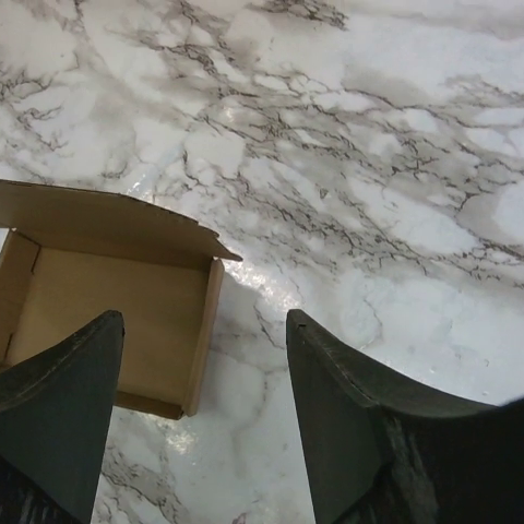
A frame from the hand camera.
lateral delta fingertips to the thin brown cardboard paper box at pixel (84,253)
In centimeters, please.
left: 8.0 cm
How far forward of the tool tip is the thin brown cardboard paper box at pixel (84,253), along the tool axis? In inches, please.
4.0 in
